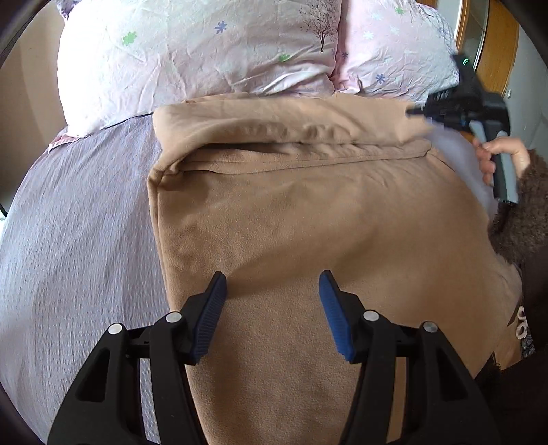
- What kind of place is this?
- It looks like a bedroom, with a bed that has a grey sheet and patterned pillows.
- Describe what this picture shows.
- A tan piece of fabric lies partly folded on a bed in front of white patterned pillows, with an open black gripper at the bottom and a hand holding a similar black gripper on the right.
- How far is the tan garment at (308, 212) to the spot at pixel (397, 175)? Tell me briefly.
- Roughly 0.137 m in a straight line.
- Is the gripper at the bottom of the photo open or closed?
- It is open.
